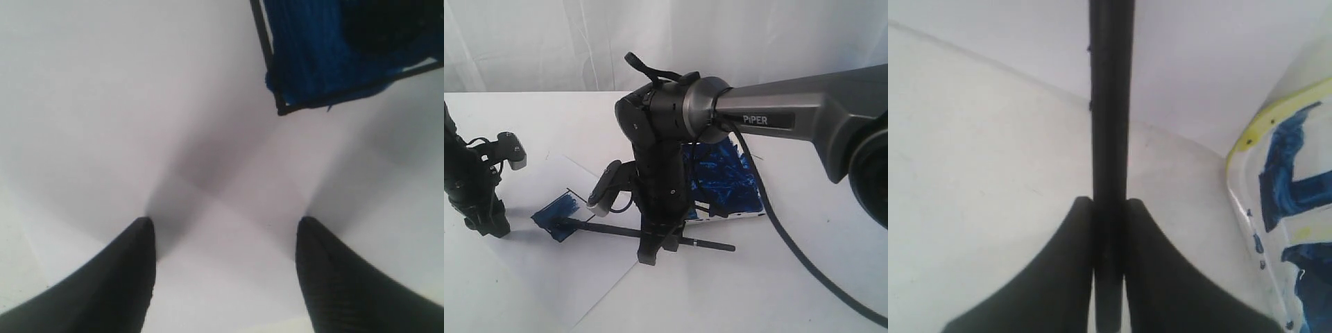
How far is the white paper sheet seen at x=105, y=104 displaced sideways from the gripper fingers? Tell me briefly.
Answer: About 4.0 cm left, I think.
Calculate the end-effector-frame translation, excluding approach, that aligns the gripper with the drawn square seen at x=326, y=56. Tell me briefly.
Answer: Just 2.9 cm right and 6.2 cm up.
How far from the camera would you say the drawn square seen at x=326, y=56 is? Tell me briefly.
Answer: It's roughly 10.1 cm from the lens.
